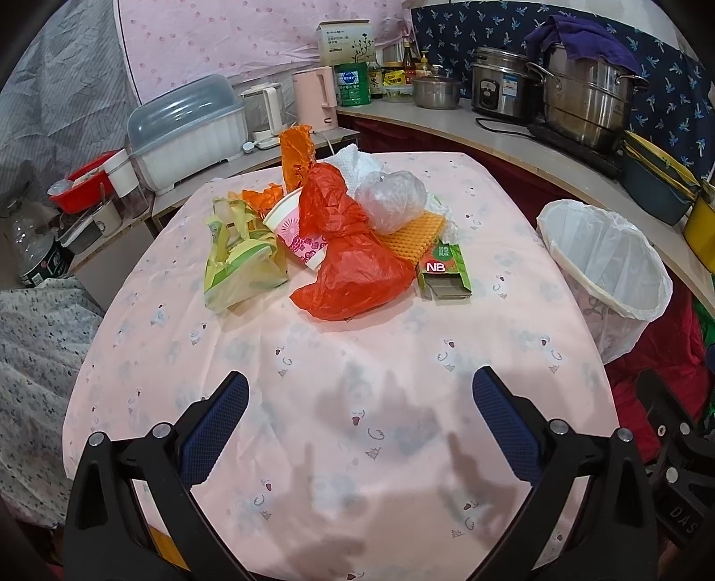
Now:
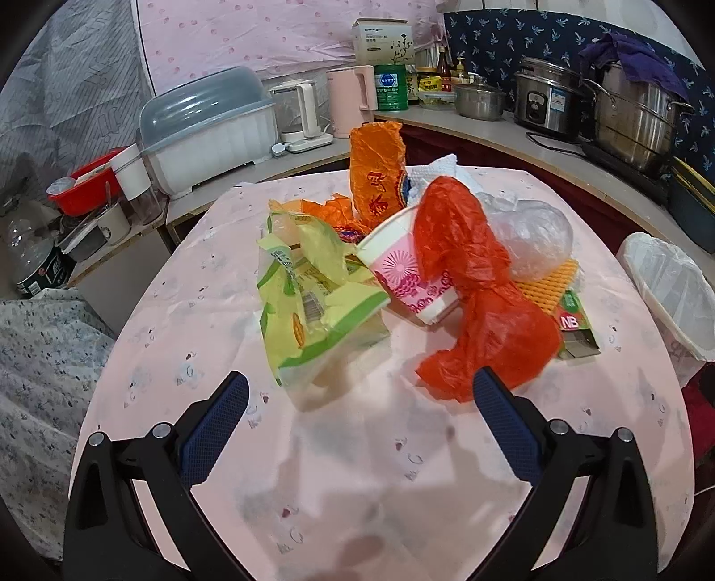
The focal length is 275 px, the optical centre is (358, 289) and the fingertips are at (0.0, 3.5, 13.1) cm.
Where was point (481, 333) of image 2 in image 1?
[326, 267]
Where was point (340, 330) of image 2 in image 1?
[234, 266]
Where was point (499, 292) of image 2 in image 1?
[349, 239]
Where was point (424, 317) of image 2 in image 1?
[311, 265]
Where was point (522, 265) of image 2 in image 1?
[378, 220]
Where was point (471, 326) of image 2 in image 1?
[323, 264]
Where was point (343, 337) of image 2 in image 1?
[235, 270]
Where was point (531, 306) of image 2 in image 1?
[377, 249]
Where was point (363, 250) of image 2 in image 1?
[269, 220]
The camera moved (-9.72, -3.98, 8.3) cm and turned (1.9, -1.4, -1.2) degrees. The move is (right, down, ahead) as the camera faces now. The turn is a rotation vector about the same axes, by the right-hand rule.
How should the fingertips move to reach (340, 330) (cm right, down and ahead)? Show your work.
Same point in image 1: (234, 266)
Lens distortion: too large to triangulate
Estimated depth ≈ 15.4 cm
Right of the camera = (x − centre x) × depth / focal length = (340 − 358) × 15.4 / 275 = -1.0 cm
Down from the camera = (y − centre y) × depth / focal length = (330 − 289) × 15.4 / 275 = 2.3 cm
From the fingertips = (right, down, depth) − fingertips = (-1.0, 2.3, 15.4) − (0.0, 3.5, 13.1) = (-1.0, -1.2, 2.3) cm
Would the fingertips close on that exact spot? no
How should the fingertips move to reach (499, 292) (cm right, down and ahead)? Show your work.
Same point in image 1: (349, 239)
Lens distortion: too large to triangulate
Estimated depth ≈ 16.8 cm
Right of the camera ≈ 9.5 cm
Down from the camera ≈ 0.2 cm
From the fingertips = (right, down, depth) − fingertips = (9.5, 0.2, 16.8) − (0.0, 3.5, 13.1) = (9.5, -3.3, 3.7) cm
Would the fingertips close on that exact spot? no
